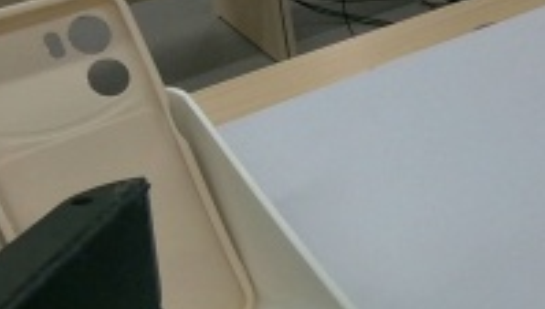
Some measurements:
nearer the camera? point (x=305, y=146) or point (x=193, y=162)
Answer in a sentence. That's point (x=193, y=162).
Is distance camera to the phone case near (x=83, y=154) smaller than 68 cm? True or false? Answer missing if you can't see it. True
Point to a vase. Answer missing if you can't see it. missing
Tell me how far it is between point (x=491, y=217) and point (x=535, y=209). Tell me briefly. Roughly 2.6 cm.
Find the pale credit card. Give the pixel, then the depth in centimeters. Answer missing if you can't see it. missing
